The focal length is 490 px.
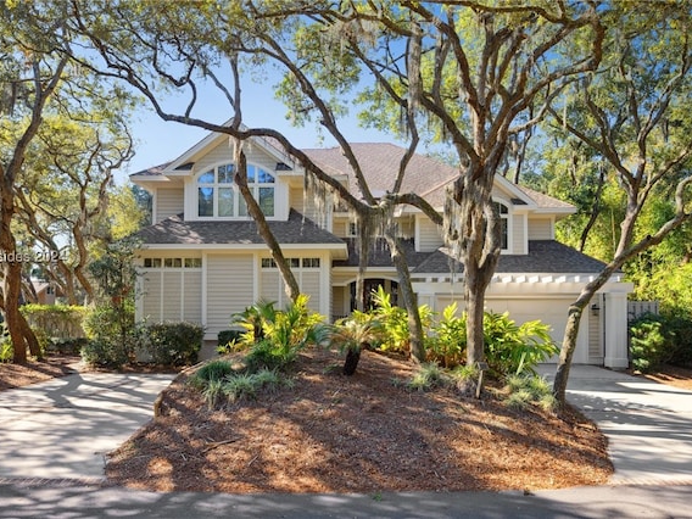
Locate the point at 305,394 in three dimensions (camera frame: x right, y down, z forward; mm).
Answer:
(-548, 1818, 6635)

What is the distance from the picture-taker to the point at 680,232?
20189mm

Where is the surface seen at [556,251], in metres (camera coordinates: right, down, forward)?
(6.62, -0.25, 15.21)

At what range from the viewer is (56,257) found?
1901 cm

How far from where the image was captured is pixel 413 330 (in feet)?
28.1

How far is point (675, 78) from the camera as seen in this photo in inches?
420

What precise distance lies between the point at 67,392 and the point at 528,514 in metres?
8.88

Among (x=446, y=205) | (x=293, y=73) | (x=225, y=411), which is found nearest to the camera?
(x=225, y=411)

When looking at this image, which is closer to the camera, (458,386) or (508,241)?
(458,386)

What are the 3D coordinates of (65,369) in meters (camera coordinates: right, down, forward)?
(-6.96, 2.73, 12.38)

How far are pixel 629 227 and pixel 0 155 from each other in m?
19.6

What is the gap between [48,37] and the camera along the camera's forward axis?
974 centimetres

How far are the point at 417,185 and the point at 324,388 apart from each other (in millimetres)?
13048

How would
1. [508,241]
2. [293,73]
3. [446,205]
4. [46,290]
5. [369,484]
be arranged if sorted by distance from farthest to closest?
[46,290], [508,241], [293,73], [446,205], [369,484]

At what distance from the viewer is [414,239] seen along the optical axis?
16868 mm

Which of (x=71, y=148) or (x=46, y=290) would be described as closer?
(x=71, y=148)

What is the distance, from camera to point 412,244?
1698 cm

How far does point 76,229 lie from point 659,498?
20465 mm

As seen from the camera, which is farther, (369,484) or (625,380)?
(625,380)

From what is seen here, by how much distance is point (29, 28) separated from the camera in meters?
9.59

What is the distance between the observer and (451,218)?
8.06 metres

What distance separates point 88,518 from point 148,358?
9737 millimetres

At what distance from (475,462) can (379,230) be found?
13.6 ft
